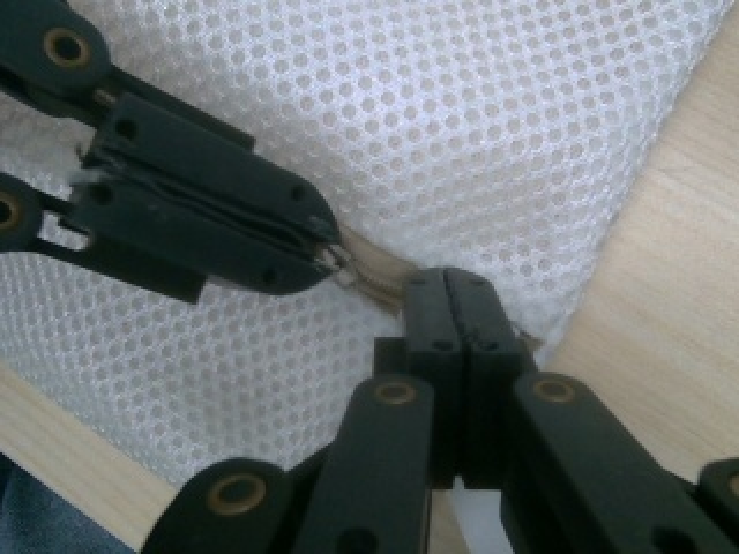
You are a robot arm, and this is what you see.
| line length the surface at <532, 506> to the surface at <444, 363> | 2.1 cm |
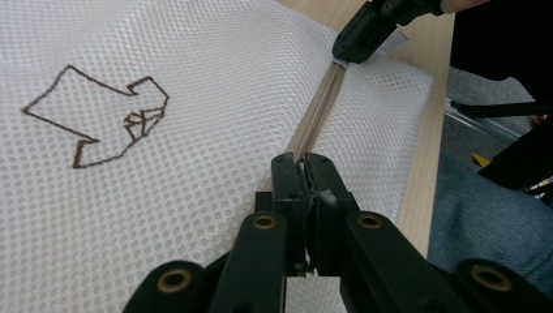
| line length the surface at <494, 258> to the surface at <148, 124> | 27.6 cm |
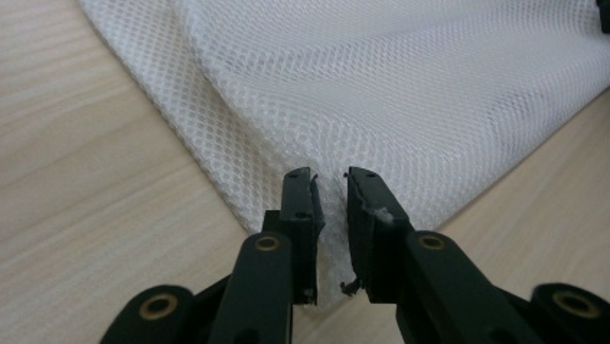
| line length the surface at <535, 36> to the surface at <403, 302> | 24.9 cm |
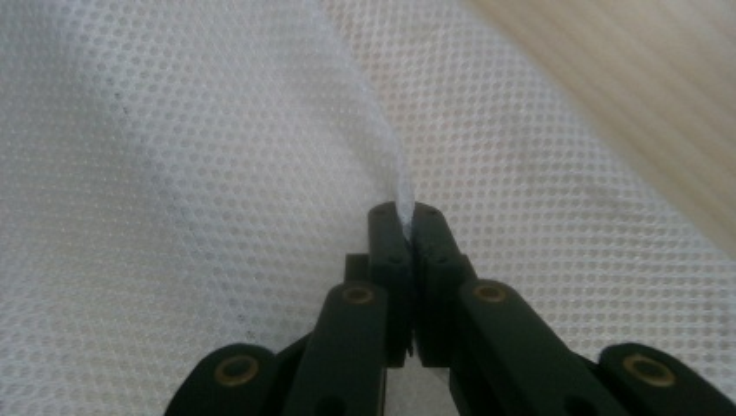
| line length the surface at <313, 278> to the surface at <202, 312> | 3.0 cm |
